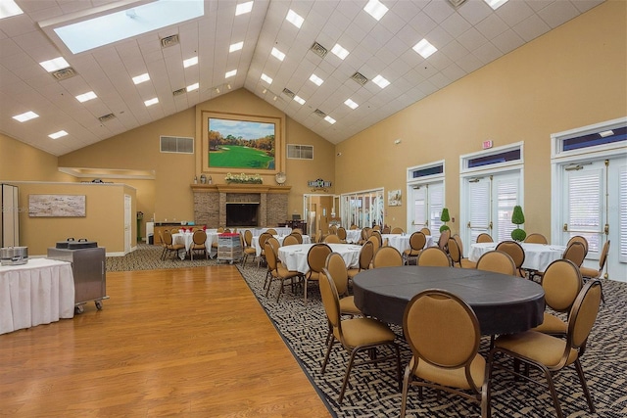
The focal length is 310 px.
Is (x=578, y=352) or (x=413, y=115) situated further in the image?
(x=413, y=115)

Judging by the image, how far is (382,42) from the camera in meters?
8.38

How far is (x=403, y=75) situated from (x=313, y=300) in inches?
296

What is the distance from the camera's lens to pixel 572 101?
6074 millimetres

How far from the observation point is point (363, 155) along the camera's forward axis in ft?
45.9

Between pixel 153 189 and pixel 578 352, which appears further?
pixel 153 189

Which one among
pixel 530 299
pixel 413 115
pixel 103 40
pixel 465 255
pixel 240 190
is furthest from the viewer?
pixel 240 190

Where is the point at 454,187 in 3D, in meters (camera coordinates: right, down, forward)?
(4.07, -0.62, 9.02)

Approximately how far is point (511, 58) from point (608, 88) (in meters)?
2.29

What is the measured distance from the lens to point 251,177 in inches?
606

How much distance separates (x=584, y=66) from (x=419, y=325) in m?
6.96

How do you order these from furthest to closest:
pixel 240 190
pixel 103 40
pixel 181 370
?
pixel 240 190 > pixel 103 40 > pixel 181 370

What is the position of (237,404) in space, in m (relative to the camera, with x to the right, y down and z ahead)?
(-0.55, 1.41, 2.24)

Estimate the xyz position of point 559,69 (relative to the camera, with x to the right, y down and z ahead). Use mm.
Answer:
(4968, -2805, 6285)

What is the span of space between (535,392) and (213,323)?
333 centimetres

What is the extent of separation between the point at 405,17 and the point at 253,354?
25.5ft

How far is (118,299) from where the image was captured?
5.10m

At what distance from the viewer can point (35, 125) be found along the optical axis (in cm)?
934

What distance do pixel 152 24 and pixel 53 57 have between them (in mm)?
2129

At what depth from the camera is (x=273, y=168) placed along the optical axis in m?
16.0

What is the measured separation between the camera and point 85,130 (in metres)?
11.5

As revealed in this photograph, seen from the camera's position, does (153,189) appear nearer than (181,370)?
No

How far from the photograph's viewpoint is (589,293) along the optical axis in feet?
6.23
